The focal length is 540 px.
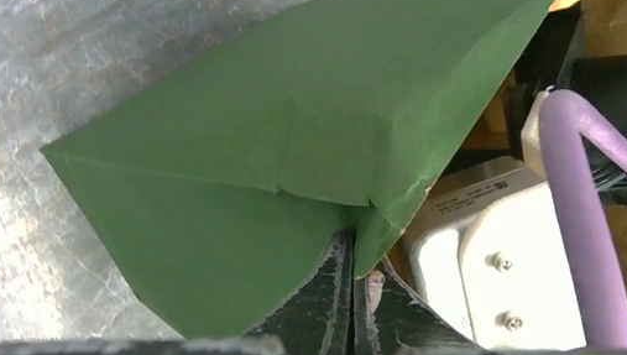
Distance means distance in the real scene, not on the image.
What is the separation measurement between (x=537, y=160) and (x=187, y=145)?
4.68 inches

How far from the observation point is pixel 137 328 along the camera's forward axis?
15.11 inches

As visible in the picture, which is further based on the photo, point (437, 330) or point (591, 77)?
point (591, 77)

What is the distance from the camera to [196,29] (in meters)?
0.38

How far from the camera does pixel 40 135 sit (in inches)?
13.72

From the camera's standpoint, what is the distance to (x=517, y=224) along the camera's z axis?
0.416 ft

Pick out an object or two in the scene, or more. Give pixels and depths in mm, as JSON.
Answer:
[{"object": "green bag", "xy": [298, 120], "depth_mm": 161}]

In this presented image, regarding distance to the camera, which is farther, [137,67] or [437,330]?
[137,67]

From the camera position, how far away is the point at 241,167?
164 millimetres

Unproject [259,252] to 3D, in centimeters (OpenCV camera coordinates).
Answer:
(-1.8, 2.5, 18.1)

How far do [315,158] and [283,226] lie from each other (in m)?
0.03

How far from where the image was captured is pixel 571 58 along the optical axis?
0.19 metres

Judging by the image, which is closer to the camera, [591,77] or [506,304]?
[506,304]

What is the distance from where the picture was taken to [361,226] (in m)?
0.13

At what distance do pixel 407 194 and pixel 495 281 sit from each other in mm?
32

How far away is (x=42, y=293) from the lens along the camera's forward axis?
14.13 inches

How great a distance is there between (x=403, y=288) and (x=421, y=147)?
0.04 metres

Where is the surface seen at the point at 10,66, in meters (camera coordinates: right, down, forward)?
(-0.183, -0.068, 0.339)
